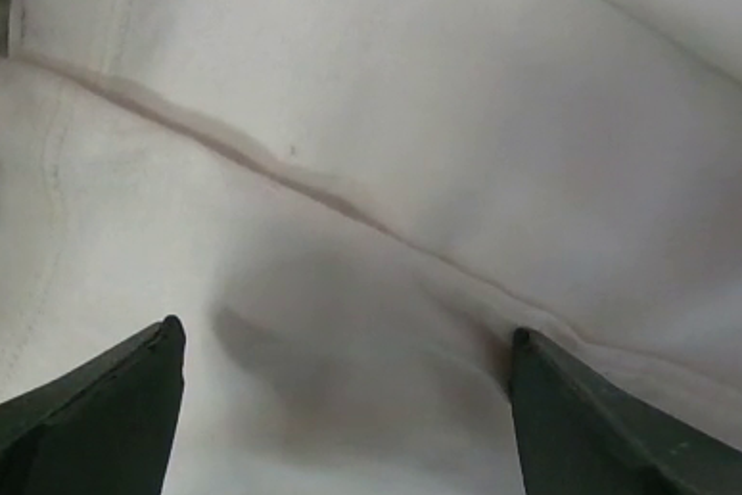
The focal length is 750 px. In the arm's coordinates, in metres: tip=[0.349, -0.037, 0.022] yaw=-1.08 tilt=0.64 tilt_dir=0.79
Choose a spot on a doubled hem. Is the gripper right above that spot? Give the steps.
Doubled hem: at (340, 202)
Where the gripper would land: (357, 326)
Offset right in the picture ≈ -0.004 m
Offset up in the picture ≈ 0.026 m
Picture right, in the arm's axes = (cos(yaw), sin(yaw)) = (cos(-1.08), sin(-1.08)) = (0.471, -0.882)
Picture up, in the arm's axes = (-sin(yaw), cos(yaw)) = (0.882, 0.471)
Move = offset right · picture right + offset up · picture up = -0.004 · (0.471, -0.882) + 0.026 · (0.882, 0.471) = (0.021, 0.016) m
Target = tip + move = (0.349, -0.037) + (0.021, 0.016) = (0.370, -0.021) m
Length of the move = √(0.021² + 0.016²) = 0.026 m
Lined up (within 0.02 m)? 0.026 ≥ 0.02, so no
